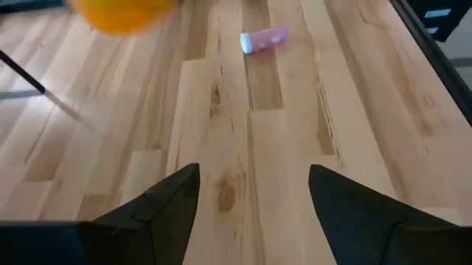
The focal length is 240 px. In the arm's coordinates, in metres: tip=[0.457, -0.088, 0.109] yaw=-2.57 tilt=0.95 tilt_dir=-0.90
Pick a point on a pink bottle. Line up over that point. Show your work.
Pink bottle: pixel (259, 40)
Going straight down, the gripper lands at: (267, 232)
Offset right in the picture ~ 0.006 m (measured in the arm's xy plane; from this camera angle, the point appears left of the landing spot)
Offset up in the picture ~ 0.241 m
Picture right, in the arm's axes = (cos(yaw), sin(yaw)) = (cos(-2.57), sin(-2.57)) = (-0.841, -0.541)
Picture up, in the arm's axes = (-sin(yaw), cos(yaw)) = (0.541, -0.841)
Move = offset right * picture right + offset up * picture up = 0.006 * (-0.841, -0.541) + 0.241 * (0.541, -0.841) = (0.125, -0.206) m
Target = tip + move = (0.457, -0.088) + (0.125, -0.206) = (0.582, -0.294) m
Length of the move = sqrt(0.125**2 + (-0.206)**2) = 0.241 m
Lined up before the move (within 0.02 m)? 0.241 >= 0.02, so no
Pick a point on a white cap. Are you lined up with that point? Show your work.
White cap: pixel (246, 46)
Going straight down, the gripper lands at: (267, 232)
Offset right in the picture ~ -0.012 m
Offset up in the picture ~ 0.230 m
Picture right, in the arm's axes = (cos(yaw), sin(yaw)) = (cos(-2.57), sin(-2.57)) = (-0.841, -0.541)
Picture up, in the arm's axes = (-sin(yaw), cos(yaw)) = (0.541, -0.841)
Move = offset right * picture right + offset up * picture up = -0.012 * (-0.841, -0.541) + 0.230 * (0.541, -0.841) = (0.135, -0.187) m
Target = tip + move = (0.457, -0.088) + (0.135, -0.187) = (0.592, -0.275) m
Length of the move = sqrt(0.135**2 + (-0.187)**2) = 0.231 m
Lined up (within 0.02 m)? 0.231 >= 0.02, so no
